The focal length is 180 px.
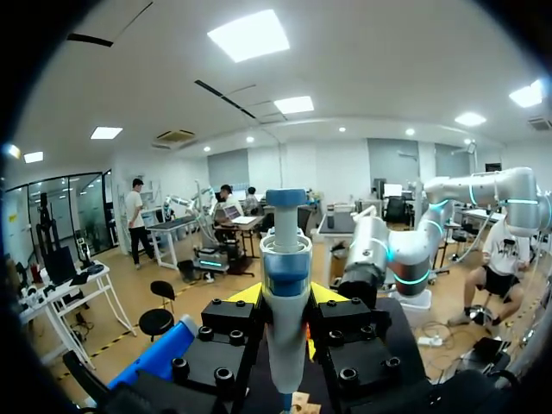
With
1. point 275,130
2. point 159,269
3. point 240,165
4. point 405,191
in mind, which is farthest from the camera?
point 240,165

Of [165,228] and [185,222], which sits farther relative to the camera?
[185,222]

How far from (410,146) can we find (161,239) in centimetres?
727.3

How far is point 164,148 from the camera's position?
3.71 meters

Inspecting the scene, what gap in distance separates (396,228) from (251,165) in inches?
183.24

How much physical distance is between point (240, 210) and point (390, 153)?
4.49m

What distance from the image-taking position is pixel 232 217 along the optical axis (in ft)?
8.72

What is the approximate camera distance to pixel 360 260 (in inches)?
13.67

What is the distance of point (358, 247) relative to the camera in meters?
0.38

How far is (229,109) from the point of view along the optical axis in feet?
8.59

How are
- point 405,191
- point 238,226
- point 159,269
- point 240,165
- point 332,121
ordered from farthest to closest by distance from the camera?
point 240,165 → point 405,191 → point 332,121 → point 159,269 → point 238,226

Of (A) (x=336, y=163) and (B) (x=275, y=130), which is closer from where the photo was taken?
(B) (x=275, y=130)

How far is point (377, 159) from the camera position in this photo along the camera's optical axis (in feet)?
15.37

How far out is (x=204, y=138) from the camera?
3.90 meters

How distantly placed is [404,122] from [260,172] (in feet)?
14.17

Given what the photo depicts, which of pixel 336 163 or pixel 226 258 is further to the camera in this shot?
pixel 336 163

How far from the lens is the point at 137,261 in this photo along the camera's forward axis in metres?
2.56

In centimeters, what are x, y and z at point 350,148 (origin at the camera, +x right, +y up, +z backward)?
(190.5, 192.6, -481.0)

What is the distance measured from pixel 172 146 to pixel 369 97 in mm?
4640

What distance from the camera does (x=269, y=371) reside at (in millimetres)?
375

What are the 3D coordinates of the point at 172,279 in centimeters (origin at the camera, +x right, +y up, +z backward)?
(-174.4, -98.7, -233.3)

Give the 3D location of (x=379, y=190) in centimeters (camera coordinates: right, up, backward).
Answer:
(266.3, 71.3, -465.8)
